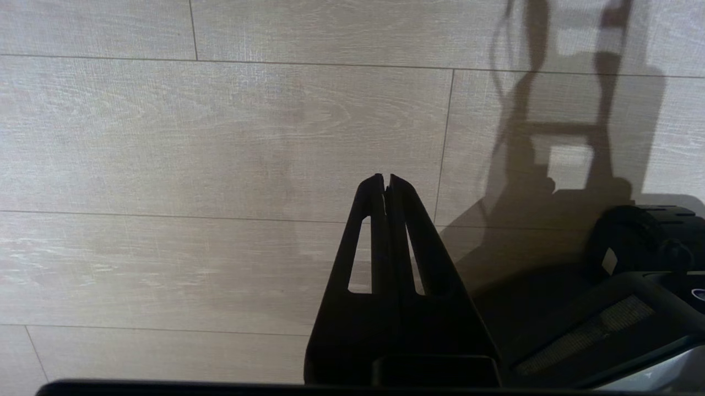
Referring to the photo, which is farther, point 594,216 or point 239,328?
point 239,328

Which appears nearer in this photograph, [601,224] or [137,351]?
[601,224]

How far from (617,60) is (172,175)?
53.9cm

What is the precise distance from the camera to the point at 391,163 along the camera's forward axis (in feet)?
1.453

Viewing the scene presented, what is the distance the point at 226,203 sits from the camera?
46.8cm

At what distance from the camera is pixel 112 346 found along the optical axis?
574mm

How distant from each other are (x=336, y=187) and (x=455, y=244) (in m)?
0.179

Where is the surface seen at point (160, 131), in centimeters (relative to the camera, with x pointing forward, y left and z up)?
(43.3, 23.5, 8.5)

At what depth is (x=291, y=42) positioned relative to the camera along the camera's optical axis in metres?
0.390

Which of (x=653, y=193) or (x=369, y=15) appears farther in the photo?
(x=653, y=193)

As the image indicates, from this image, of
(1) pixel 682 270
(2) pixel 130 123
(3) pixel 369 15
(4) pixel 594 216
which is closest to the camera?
(1) pixel 682 270

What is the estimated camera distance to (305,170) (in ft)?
1.469

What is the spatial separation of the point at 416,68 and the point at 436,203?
16.8cm

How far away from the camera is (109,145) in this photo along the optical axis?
17.37 inches

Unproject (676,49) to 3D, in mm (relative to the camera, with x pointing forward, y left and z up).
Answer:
(385, -348, 164)

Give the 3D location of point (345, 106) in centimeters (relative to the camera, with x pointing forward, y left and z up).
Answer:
(41.6, 1.0, 11.0)

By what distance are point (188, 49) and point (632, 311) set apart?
488 mm

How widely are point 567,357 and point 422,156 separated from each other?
0.253 metres

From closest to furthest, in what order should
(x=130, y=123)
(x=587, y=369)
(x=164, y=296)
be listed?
(x=587, y=369) → (x=130, y=123) → (x=164, y=296)

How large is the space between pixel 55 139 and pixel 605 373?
61.6cm

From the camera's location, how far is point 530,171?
1.454 ft

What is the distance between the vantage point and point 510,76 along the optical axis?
0.400 metres

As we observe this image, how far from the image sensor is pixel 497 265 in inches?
19.58
